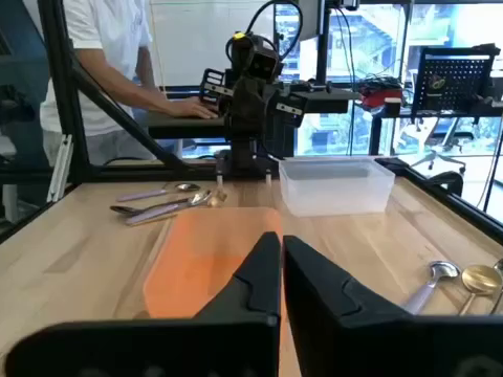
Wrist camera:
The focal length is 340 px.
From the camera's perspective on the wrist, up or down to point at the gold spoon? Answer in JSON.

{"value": "down"}

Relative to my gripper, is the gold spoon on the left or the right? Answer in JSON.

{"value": "right"}

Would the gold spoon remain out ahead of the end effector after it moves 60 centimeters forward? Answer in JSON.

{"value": false}

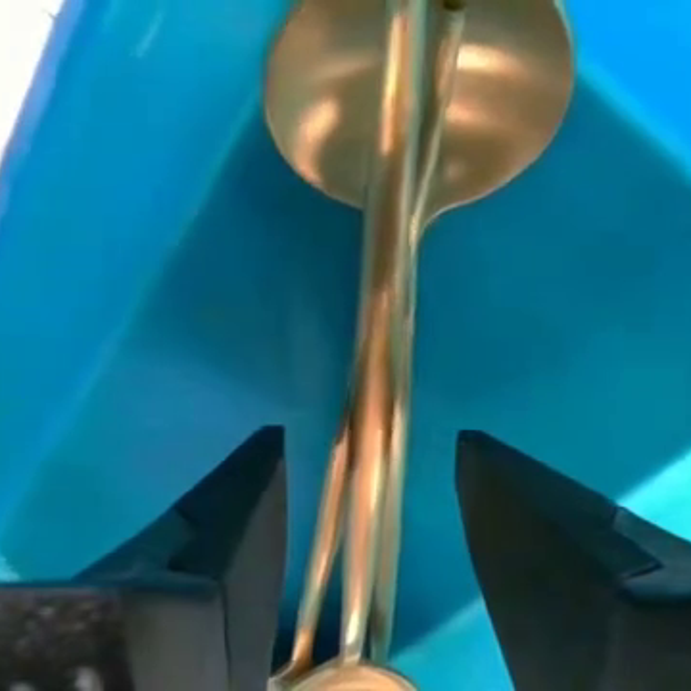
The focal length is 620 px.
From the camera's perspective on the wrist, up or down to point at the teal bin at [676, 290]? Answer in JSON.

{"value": "up"}

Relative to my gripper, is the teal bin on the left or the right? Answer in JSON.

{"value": "right"}

